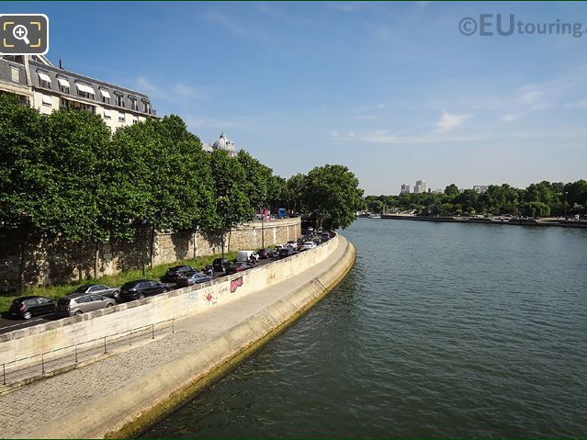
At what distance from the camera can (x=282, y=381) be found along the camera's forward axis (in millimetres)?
23780

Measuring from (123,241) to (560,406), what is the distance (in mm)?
36538

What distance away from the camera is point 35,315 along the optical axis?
25.8 meters

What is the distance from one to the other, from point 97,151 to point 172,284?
12.6 meters

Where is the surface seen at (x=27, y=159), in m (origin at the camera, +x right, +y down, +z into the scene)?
(-18.52, -4.21, 29.69)

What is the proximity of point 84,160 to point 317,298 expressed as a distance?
2439 cm

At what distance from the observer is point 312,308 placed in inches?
1577

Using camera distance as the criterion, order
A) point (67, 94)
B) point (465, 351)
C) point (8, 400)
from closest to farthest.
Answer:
point (8, 400) → point (465, 351) → point (67, 94)

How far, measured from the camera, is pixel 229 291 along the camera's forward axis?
34095 millimetres

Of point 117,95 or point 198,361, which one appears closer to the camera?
point 198,361

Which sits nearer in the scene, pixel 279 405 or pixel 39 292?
pixel 279 405

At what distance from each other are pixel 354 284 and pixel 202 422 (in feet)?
110

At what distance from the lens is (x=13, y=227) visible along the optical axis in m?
31.3

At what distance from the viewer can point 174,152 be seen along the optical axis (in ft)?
149

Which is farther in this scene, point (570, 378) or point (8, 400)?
point (570, 378)

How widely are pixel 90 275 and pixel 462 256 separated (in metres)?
57.0

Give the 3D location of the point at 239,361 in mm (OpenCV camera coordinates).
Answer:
(-3369, 8803, 26328)

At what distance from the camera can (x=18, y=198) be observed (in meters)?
28.9

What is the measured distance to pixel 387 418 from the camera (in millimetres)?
19878

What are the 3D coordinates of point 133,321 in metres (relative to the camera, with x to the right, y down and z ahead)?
(-9.67, 6.12, 25.74)

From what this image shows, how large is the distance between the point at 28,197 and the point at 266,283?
20.6m

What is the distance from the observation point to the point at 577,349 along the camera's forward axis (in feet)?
89.0

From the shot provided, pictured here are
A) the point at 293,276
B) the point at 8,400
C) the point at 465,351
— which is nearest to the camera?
the point at 8,400
